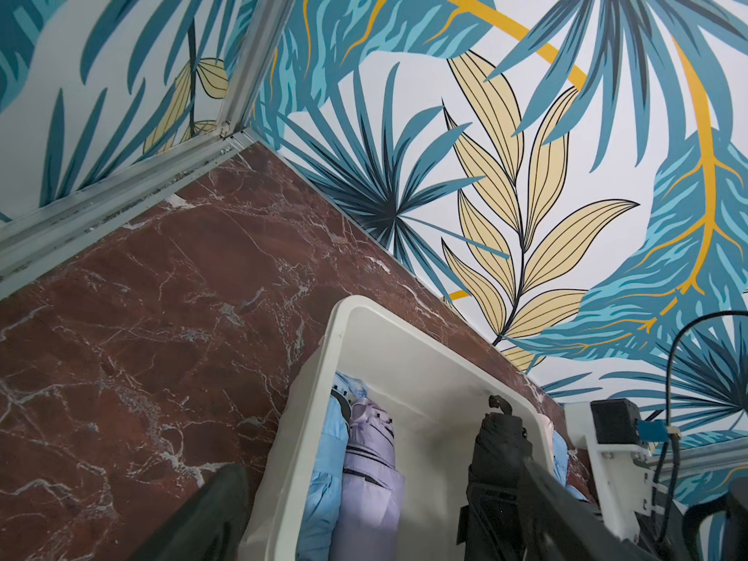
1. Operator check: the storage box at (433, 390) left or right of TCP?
Right
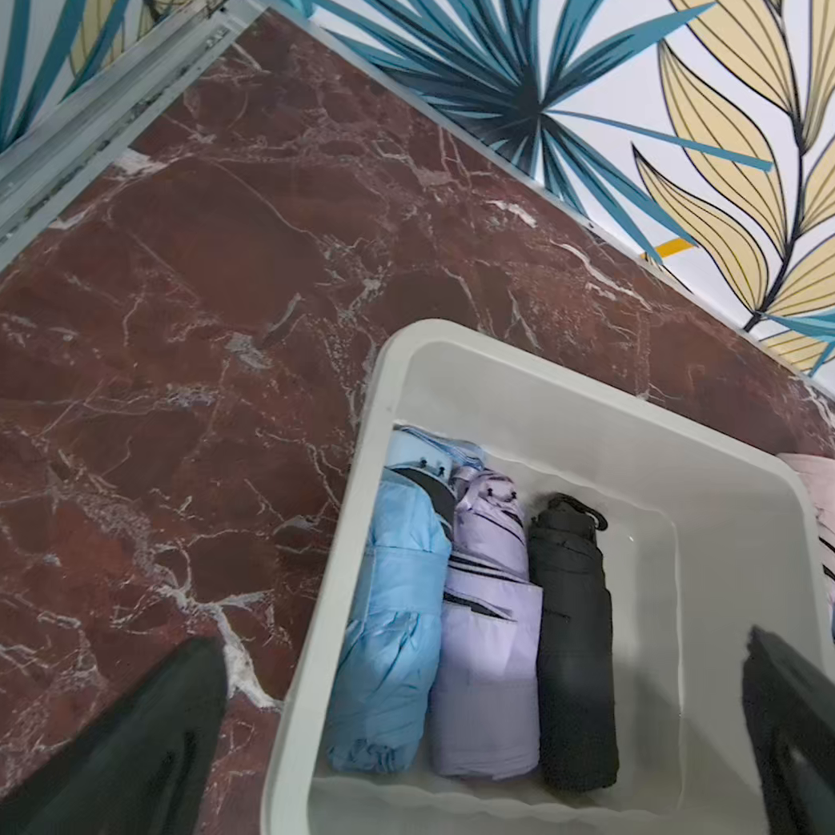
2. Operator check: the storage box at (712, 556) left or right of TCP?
Right
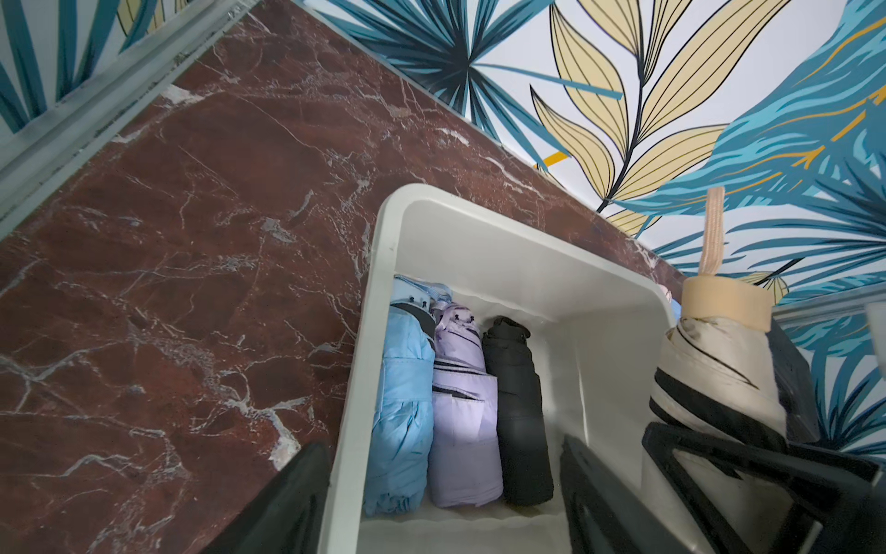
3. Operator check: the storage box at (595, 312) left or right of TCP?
Right
